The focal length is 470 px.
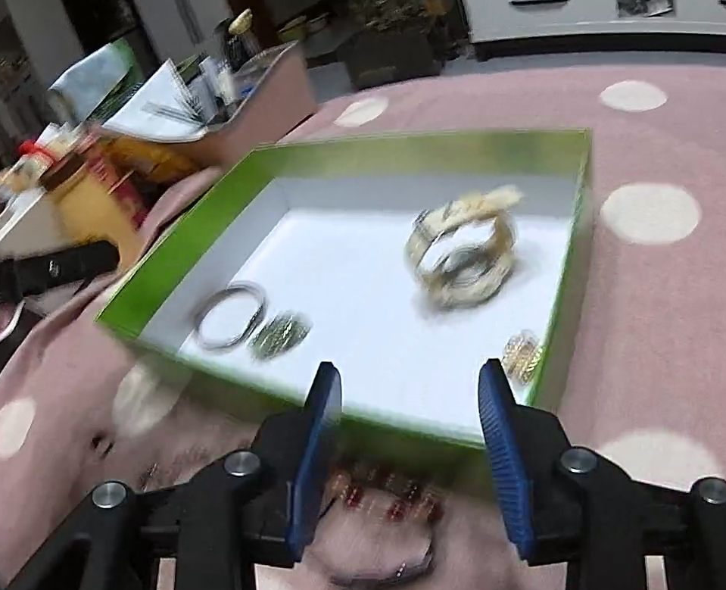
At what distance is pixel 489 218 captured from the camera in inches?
9.80

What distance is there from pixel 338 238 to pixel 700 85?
16.38 inches

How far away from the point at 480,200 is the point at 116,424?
0.303 m

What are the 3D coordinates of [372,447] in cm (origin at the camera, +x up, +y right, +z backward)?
(-6.4, 0.3, -18.8)

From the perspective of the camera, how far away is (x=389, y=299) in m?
0.307

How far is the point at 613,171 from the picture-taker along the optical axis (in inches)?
12.63

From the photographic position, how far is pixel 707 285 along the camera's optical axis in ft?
0.723

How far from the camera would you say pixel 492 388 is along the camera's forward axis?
107 mm

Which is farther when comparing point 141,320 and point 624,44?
point 624,44

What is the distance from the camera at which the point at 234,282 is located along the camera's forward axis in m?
0.378

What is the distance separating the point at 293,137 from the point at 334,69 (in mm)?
2028

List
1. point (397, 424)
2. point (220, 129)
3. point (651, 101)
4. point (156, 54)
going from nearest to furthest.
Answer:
1. point (397, 424)
2. point (651, 101)
3. point (220, 129)
4. point (156, 54)

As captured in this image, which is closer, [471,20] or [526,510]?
[526,510]

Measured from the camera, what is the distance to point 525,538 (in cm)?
6.4

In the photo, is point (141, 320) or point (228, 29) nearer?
point (141, 320)

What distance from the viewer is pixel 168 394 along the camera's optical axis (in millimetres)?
315

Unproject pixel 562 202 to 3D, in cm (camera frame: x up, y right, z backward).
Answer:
(6.1, 13.3, -28.7)

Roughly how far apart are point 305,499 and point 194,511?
0.020 m

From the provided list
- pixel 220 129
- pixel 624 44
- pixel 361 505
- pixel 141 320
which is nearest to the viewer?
pixel 361 505

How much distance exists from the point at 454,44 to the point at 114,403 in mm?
1955

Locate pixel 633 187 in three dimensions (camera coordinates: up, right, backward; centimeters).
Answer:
(7.8, 20.1, -29.9)

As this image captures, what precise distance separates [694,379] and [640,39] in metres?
1.773

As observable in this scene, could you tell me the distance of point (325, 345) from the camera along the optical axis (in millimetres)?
296
